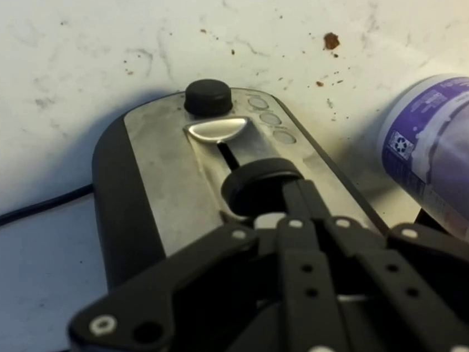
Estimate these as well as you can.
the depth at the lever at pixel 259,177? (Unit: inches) 6.8
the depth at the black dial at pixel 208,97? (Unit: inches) 9.1
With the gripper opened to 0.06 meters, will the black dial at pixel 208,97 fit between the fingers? Yes.
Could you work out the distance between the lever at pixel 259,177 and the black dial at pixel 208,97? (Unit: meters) 0.077
